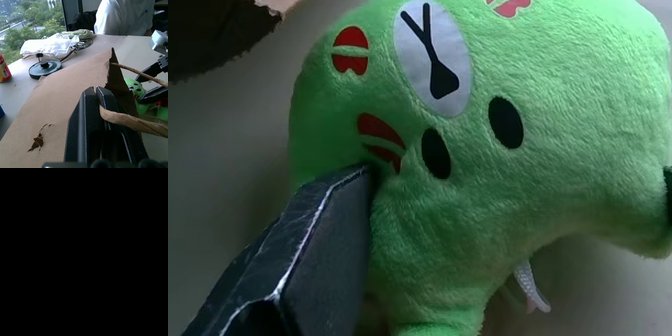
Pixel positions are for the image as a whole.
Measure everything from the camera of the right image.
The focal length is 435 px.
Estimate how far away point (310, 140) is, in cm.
10.4
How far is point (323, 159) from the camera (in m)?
0.102
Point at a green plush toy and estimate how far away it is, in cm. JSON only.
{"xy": [491, 142], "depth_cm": 8.6}
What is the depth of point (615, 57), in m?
0.091
